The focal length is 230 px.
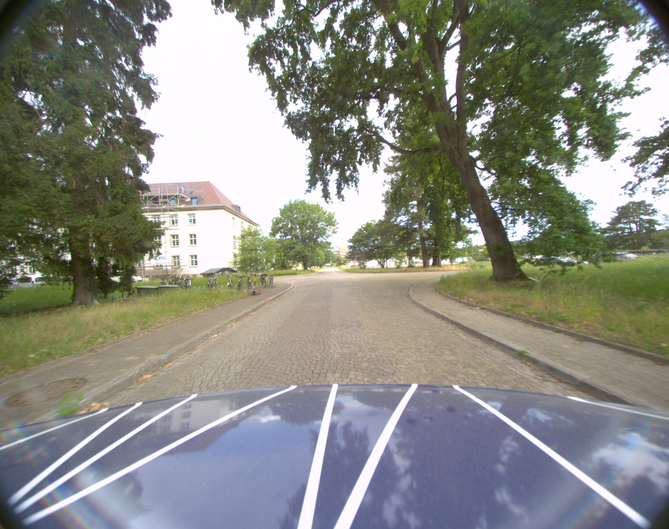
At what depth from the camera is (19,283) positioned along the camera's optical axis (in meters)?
8.05

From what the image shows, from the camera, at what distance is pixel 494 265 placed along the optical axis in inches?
477

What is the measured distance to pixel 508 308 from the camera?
265 inches

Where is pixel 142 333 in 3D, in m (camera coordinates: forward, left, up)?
(6.09, 5.02, -1.70)

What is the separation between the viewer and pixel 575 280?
10.8 metres

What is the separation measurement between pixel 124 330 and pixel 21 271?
4610 millimetres

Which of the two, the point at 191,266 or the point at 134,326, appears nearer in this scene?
the point at 134,326

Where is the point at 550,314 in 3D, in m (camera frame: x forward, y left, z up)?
(5.75, -5.24, -1.17)

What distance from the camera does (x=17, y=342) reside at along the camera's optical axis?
4.37 metres

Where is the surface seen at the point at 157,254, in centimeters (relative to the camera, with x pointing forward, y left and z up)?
(1137, 864, 62)

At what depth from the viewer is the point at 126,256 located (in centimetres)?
923

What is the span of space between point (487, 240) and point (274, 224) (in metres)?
52.7

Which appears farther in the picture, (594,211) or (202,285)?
(202,285)

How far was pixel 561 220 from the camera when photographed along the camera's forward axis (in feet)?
30.0

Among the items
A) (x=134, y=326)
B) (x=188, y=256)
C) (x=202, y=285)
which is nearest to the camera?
(x=134, y=326)

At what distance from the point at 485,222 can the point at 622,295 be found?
5293mm

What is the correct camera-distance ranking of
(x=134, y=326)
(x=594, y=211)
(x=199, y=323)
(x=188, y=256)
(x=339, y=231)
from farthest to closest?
(x=339, y=231)
(x=188, y=256)
(x=594, y=211)
(x=199, y=323)
(x=134, y=326)

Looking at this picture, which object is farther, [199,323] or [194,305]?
[194,305]

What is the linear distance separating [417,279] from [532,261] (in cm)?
1316

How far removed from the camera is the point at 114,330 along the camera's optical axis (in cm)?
605

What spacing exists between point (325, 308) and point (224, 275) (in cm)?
1453

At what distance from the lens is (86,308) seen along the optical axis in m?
9.80

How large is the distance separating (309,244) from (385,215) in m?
22.7
